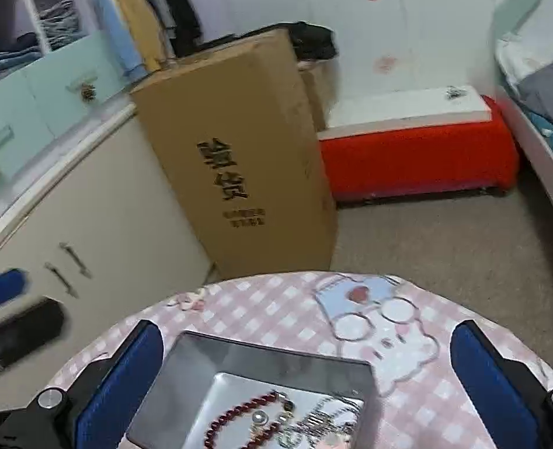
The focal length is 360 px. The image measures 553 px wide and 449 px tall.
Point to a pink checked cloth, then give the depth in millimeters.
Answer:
(430, 433), 195 millimeters

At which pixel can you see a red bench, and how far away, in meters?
(418,156), 1.263 meters

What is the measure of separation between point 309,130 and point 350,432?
107.5cm

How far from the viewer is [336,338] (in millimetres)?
281

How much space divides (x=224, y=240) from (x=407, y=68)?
3.446ft

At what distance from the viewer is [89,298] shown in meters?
0.85

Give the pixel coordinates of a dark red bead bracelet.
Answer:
(243, 430)

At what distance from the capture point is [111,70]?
1042 millimetres

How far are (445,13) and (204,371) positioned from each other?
1526 millimetres

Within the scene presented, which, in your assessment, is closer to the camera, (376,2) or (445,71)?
(376,2)

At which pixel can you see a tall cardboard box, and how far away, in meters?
(243, 159), 1.049 meters

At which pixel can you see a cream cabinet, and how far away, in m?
(85, 223), 0.860 m

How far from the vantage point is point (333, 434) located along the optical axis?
217 millimetres

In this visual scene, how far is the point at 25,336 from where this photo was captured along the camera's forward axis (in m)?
0.11

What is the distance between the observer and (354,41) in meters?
1.37

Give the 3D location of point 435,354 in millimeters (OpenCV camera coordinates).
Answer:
(116, 96, 236)

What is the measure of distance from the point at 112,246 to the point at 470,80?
1.53 m

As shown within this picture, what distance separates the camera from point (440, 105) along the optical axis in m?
1.24

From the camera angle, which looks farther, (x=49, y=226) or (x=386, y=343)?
(x=49, y=226)

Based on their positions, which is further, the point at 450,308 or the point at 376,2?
the point at 376,2

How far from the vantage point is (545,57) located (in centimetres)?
104.7

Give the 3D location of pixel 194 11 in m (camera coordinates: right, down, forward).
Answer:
(-0.364, -0.894, 1.307)

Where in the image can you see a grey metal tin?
(196, 357)
